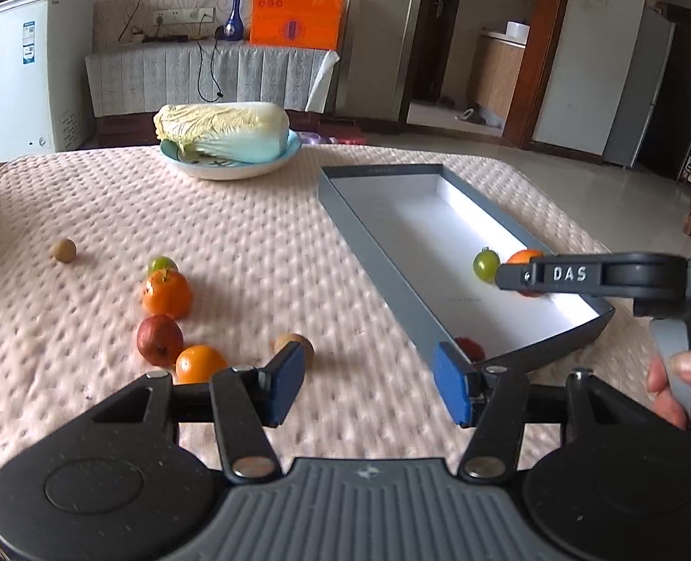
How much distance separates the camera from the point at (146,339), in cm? 23.2 centimetres.
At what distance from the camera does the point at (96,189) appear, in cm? 42.6 centimetres.
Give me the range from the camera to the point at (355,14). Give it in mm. 1769 millimetres.
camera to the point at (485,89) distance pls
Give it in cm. 301.7 centimetres.
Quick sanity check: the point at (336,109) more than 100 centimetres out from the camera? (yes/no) Yes.
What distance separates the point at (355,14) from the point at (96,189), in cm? 191.9 centimetres.
